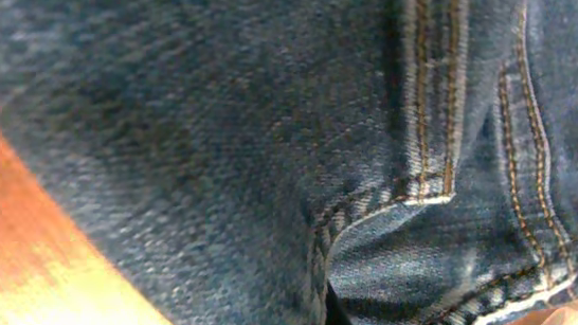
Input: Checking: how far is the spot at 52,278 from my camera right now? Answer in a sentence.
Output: The depth is 94 mm.
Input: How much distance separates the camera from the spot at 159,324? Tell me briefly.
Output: Approximately 112 mm.
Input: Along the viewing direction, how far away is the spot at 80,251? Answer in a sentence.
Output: That's 96 mm.
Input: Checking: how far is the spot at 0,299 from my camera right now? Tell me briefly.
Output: Approximately 89 mm.
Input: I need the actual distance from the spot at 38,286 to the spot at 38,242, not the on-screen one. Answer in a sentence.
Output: The distance is about 13 mm.
